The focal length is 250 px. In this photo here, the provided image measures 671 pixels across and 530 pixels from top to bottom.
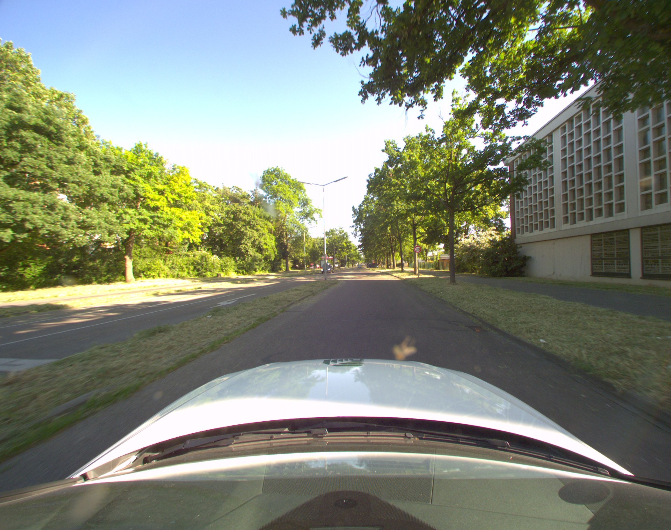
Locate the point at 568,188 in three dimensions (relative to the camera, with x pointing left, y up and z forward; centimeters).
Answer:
(-1389, 450, 1531)

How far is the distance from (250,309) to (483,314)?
6.87 metres

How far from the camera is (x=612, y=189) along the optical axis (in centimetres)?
1254

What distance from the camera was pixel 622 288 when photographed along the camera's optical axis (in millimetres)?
10039

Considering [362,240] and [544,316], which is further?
[362,240]

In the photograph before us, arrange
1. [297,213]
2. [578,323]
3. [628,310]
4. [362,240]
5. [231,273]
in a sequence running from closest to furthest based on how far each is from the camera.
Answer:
1. [578,323]
2. [628,310]
3. [231,273]
4. [362,240]
5. [297,213]

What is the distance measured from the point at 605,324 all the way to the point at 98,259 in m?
37.0

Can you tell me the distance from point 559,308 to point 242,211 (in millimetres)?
42682

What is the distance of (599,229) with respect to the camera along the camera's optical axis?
1325 centimetres

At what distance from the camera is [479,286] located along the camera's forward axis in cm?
1256

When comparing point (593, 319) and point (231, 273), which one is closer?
point (593, 319)

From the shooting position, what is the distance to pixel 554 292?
10174 millimetres

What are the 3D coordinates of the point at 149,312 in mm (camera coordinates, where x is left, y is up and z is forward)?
(7053, -1778, 9276)

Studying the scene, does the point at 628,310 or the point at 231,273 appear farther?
the point at 231,273

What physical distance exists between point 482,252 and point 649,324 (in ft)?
61.2

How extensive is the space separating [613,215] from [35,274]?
3988 centimetres

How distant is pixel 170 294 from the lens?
54.4 feet

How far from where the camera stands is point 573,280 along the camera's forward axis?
13605 mm

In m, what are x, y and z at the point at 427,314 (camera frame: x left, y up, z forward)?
(-2.64, -1.52, 7.58)

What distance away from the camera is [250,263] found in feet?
137

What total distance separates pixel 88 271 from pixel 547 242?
4002 centimetres

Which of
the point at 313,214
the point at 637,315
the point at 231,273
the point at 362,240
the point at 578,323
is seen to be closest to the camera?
the point at 578,323

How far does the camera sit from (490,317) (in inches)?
248
